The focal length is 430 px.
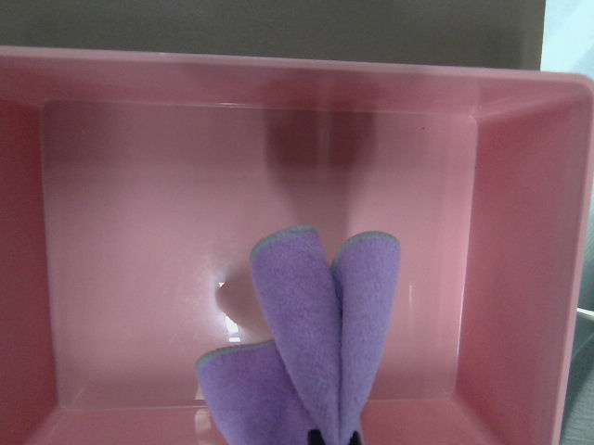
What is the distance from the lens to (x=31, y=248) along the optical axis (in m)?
0.273

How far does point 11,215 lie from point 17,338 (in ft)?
0.249

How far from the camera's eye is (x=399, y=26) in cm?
29.3

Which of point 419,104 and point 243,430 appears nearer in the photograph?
point 243,430

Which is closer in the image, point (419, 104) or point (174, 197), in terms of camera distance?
point (419, 104)

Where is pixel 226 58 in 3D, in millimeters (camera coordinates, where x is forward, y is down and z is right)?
(190, -72, -31)

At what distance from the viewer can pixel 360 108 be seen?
0.287m

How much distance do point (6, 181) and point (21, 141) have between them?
29 millimetres

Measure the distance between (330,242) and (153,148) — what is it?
0.455ft

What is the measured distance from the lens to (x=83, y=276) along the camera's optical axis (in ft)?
0.975

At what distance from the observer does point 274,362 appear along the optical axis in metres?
0.204

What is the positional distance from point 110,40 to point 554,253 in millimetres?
300

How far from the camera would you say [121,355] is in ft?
1.011

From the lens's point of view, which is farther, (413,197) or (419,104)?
(413,197)

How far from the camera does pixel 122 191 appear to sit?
11.46 inches

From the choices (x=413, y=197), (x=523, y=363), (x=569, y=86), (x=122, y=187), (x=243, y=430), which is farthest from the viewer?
(x=413, y=197)

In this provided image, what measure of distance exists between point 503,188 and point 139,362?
280mm

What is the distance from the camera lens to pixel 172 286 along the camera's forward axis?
0.304m

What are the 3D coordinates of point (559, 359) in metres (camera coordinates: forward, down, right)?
(0.235, 0.076, 0.143)

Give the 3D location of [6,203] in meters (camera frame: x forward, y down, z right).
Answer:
(0.247, -0.010, -0.168)

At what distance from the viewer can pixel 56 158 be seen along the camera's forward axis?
0.283 meters

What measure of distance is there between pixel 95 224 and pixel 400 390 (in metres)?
0.257

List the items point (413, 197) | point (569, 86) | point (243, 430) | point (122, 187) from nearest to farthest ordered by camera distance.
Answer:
point (243, 430)
point (569, 86)
point (122, 187)
point (413, 197)
